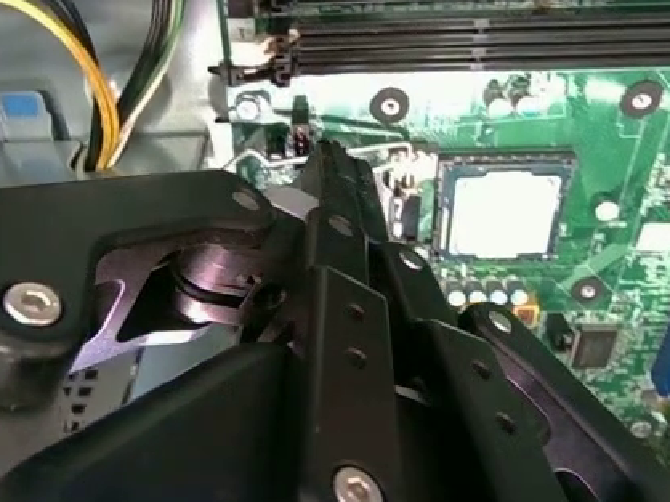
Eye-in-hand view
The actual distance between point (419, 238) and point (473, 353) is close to 12.5 cm.
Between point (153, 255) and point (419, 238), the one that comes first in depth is point (153, 255).
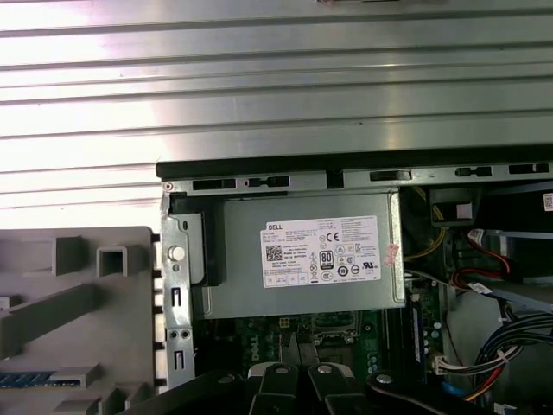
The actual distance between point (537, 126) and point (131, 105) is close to 46.9 cm.
